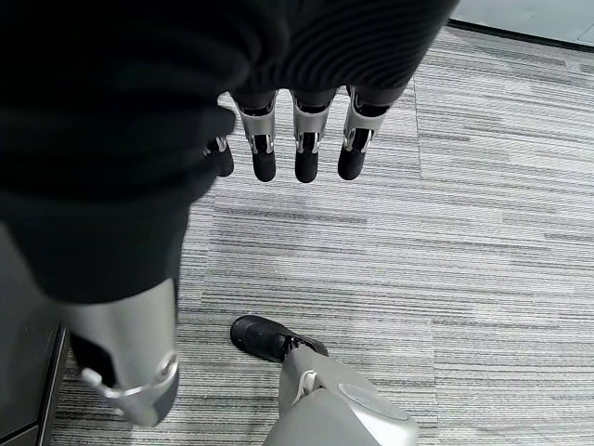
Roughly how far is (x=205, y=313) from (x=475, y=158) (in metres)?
0.696

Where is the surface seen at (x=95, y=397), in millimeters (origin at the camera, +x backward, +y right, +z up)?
(-504, -321, -274)

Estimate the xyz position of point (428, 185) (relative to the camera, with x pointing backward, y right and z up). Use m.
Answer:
(-0.660, 0.329, 0.117)

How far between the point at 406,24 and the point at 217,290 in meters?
0.547

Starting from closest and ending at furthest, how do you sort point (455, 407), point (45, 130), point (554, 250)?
1. point (45, 130)
2. point (455, 407)
3. point (554, 250)

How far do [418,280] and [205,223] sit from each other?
451mm

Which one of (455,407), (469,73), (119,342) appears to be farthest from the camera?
(469,73)

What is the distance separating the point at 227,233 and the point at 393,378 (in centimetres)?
42.2

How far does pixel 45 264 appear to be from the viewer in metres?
0.050

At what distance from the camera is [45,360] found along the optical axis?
281mm

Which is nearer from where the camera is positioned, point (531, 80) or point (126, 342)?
point (126, 342)

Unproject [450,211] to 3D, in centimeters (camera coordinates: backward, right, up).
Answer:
(-64.8, 37.1, 5.7)

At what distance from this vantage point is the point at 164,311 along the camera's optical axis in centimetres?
6.9

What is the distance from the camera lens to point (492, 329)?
0.589 metres

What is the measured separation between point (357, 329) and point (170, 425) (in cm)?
37.3

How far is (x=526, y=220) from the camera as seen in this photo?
2.156 feet

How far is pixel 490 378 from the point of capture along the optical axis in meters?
0.565

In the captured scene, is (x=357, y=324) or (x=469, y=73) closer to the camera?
(x=357, y=324)

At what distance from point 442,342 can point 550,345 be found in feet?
0.770

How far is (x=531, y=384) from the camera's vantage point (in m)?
0.569

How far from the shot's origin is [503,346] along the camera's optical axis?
1.912 ft

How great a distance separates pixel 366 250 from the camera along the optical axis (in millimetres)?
609

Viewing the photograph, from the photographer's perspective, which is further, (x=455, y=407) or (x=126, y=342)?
(x=455, y=407)
